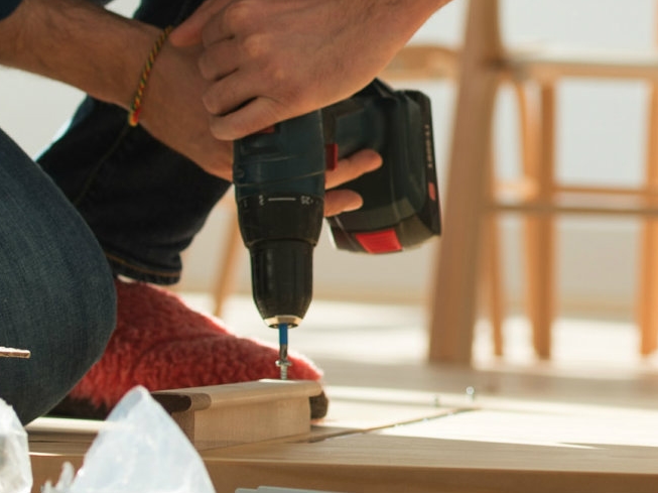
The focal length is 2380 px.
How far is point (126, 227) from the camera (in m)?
1.876
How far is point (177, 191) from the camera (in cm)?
188.3
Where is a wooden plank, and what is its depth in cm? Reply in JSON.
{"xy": [242, 411], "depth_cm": 145.6}
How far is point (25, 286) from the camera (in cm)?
156.3
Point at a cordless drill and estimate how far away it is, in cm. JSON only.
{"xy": [299, 193], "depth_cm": 160.8}
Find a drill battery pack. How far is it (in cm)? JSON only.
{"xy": [396, 175], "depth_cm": 177.6}
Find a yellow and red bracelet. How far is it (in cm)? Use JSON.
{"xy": [145, 77], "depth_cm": 170.3}
